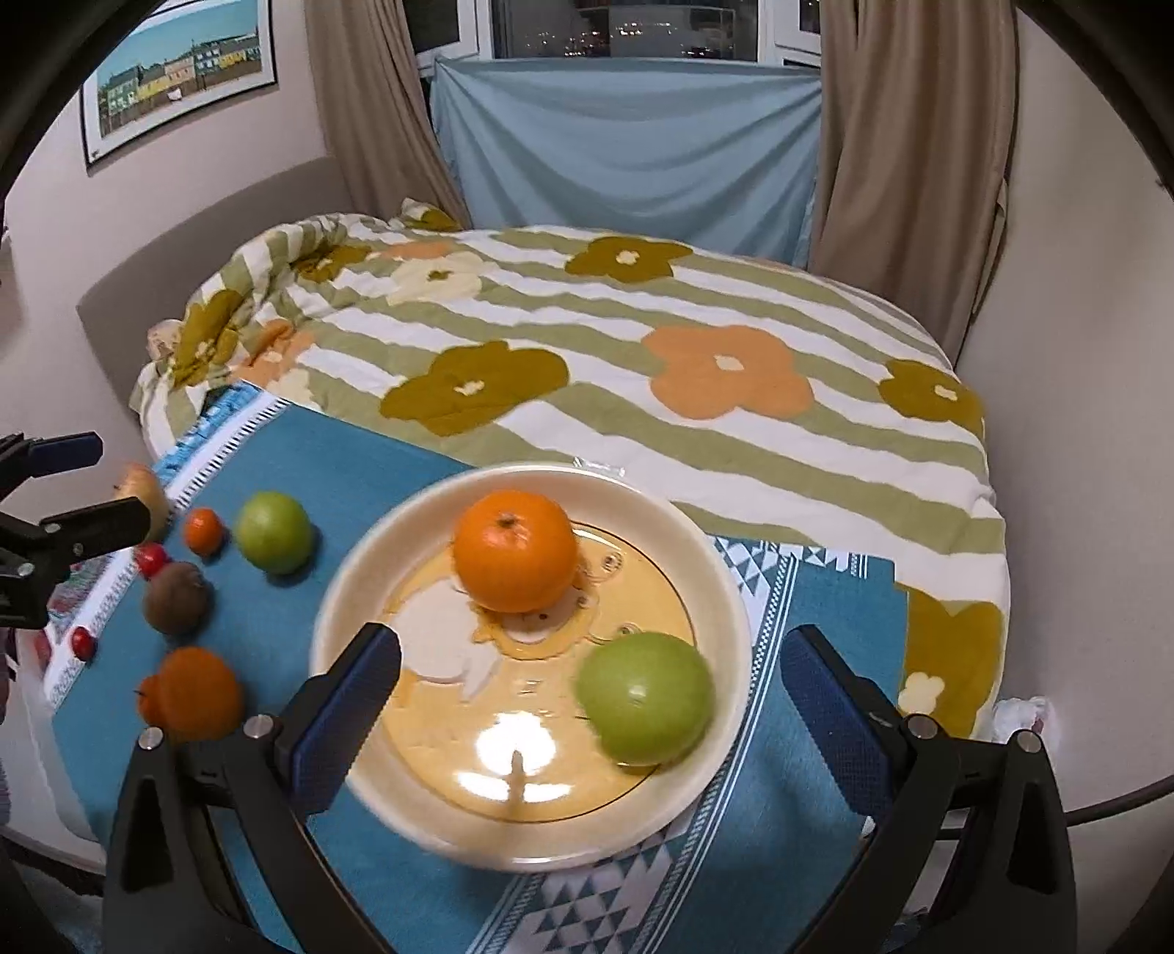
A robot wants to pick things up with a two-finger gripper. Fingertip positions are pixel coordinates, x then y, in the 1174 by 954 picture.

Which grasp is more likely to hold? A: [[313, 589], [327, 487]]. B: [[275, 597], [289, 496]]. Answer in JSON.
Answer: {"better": "B", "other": "slips"}

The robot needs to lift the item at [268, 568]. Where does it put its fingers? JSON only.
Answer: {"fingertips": [[246, 582], [318, 503]]}

